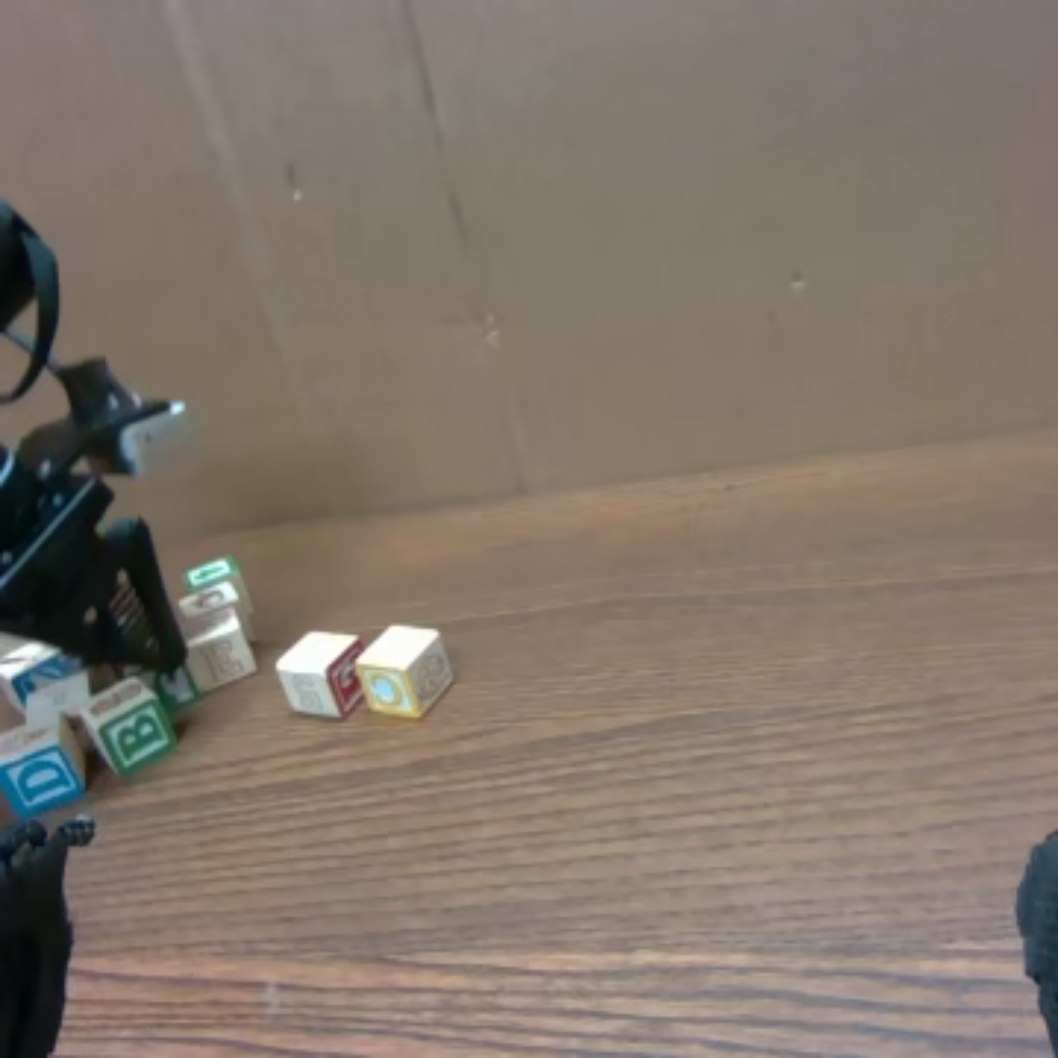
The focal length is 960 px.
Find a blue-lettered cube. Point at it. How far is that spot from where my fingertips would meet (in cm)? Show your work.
Where the fingertips would meet: at (565, 875), depth ≈ 9.5 cm
Blue-lettered cube: at (36, 750), depth ≈ 42.9 cm
Forward = object depth − fingertip depth = 42.9 − 9.5 = 33.4 cm
Right of the fingertips ≈ -24.1 cm
Down from the fingertips ≈ 6.7 cm
Distance = √(forward² + right² + down²) = √(33.4² + (-24.1)² + 6.7²) = 41.7 cm
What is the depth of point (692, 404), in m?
0.610
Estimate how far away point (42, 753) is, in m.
0.430
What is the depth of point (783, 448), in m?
0.615
